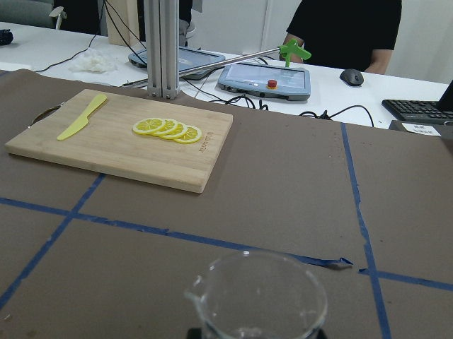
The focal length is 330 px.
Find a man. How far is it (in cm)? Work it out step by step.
Position in the image: (345, 33)
Endpoints: (290, 23), (396, 37)
Apparent size = sqrt((396 - 290)^2 + (37 - 23)^2) = 107 px
Real size ≈ 48.5 cm
Depth = focal length * real size / apparent size = 330 * 48.5 / 107 = 149.6 cm
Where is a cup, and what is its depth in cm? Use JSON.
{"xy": [253, 294], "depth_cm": 18.7}
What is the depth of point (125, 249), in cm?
39.9
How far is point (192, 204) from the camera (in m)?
0.473
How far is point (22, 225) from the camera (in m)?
0.416
